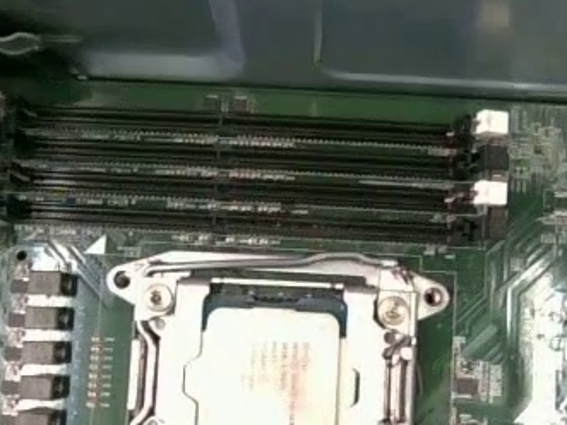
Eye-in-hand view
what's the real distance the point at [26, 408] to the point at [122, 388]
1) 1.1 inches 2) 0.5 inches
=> 1) 1.1 inches
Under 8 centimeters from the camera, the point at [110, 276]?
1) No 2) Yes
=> 1) No
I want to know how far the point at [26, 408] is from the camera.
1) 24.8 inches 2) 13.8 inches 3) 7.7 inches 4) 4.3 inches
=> 3) 7.7 inches
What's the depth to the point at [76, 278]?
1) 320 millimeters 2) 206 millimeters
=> 2) 206 millimeters
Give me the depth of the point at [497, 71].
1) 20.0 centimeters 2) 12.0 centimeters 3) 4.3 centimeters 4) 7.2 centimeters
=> 1) 20.0 centimeters
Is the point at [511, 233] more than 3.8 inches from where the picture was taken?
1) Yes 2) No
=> 1) Yes
